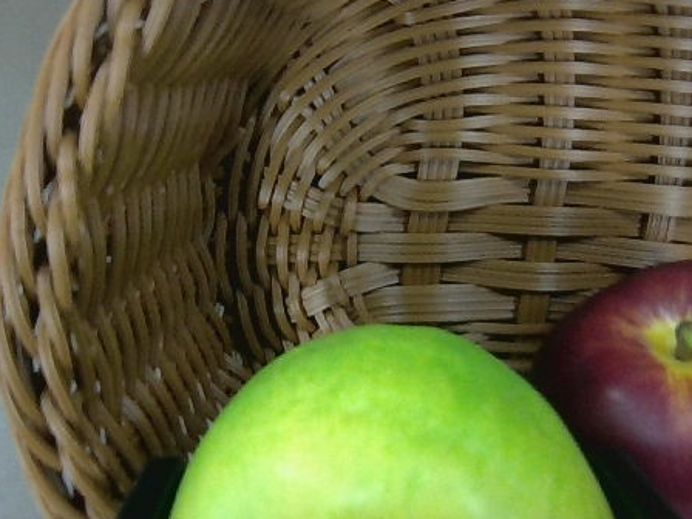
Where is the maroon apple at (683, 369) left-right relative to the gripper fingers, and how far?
right 66 mm

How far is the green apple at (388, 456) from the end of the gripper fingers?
roughly 47 mm

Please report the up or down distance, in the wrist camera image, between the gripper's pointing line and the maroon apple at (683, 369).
up 24 mm

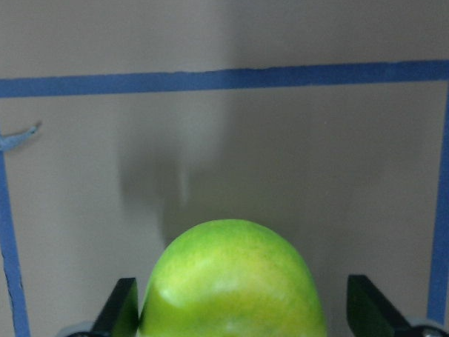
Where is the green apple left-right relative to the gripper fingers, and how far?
left 6 mm

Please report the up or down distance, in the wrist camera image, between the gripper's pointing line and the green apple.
up 10 mm

